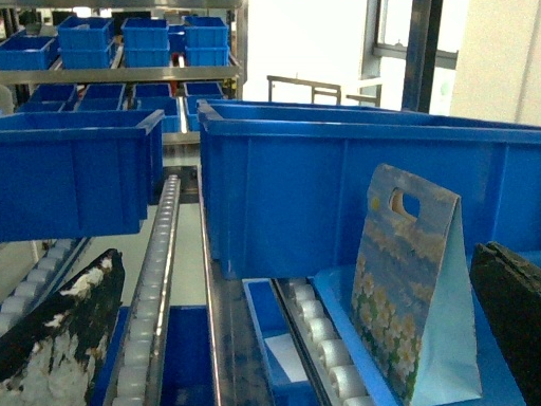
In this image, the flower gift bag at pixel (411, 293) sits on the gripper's right.
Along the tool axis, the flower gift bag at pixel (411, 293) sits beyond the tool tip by 0.144 m.
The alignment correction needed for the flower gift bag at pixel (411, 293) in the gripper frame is 0.097 m to the right and 0.168 m down.
